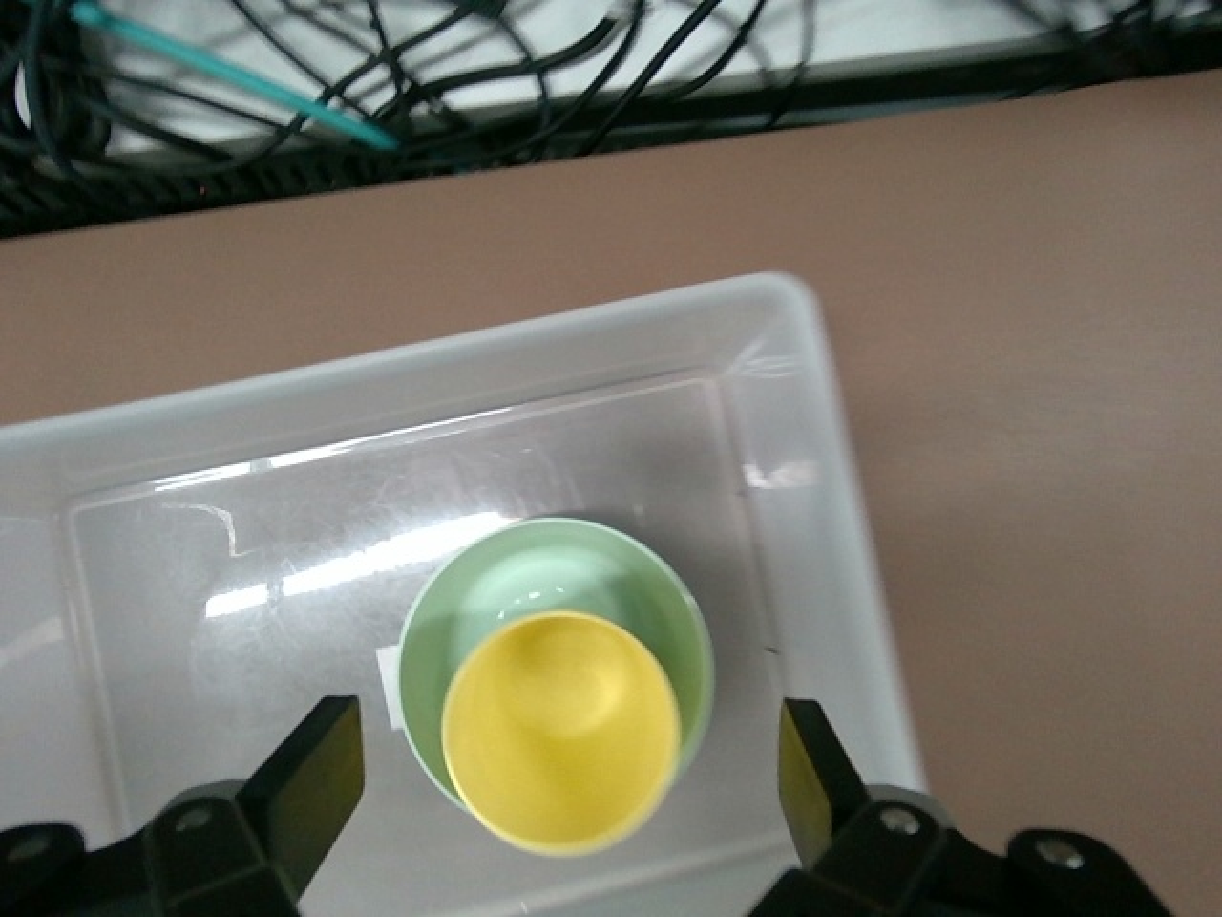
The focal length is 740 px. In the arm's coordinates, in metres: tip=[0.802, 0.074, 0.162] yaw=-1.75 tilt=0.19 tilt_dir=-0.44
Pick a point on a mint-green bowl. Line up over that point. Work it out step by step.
Mint-green bowl: pixel (541, 564)
Going straight down, the gripper lands at: (575, 654)
Gap right in the picture ≈ -0.015 m
Gap up in the picture ≈ 0.036 m
Picture right, in the arm's axes = (cos(yaw), sin(yaw)) = (cos(-1.75), sin(-1.75)) = (-0.178, -0.984)
Picture up, in the arm's axes = (-sin(yaw), cos(yaw)) = (0.984, -0.178)
Move = gap right × picture right + gap up × picture up = -0.015 × (-0.178, -0.984) + 0.036 × (0.984, -0.178) = (0.038, 0.008) m
Target = tip + move = (0.802, 0.074) + (0.038, 0.008) = (0.840, 0.082) m
Distance to move = √(0.038² + 0.008²) = 0.039 m
Lined up to begin with (within 0.02 m)? 0.039 ≥ 0.02, so no
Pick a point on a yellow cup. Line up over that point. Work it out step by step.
Yellow cup: pixel (562, 711)
Going straight down, the gripper lands at: (575, 654)
Gap right in the picture ≈ -0.005 m
Gap up in the picture ≈ -0.023 m
Picture right, in the arm's axes = (cos(yaw), sin(yaw)) = (cos(-1.75), sin(-1.75)) = (-0.178, -0.984)
Picture up, in the arm's axes = (-sin(yaw), cos(yaw)) = (0.984, -0.178)
Move = gap right × picture right + gap up × picture up = -0.005 × (-0.178, -0.984) + (-0.023) × (0.984, -0.178) = (-0.022, 0.009) m
Target = tip + move = (0.802, 0.074) + (-0.022, 0.009) = (0.780, 0.083) m
Distance to move = √((-0.022)² + 0.009²) = 0.024 m
Lined up to begin with (within 0.02 m)? 0.024 ≥ 0.02, so no
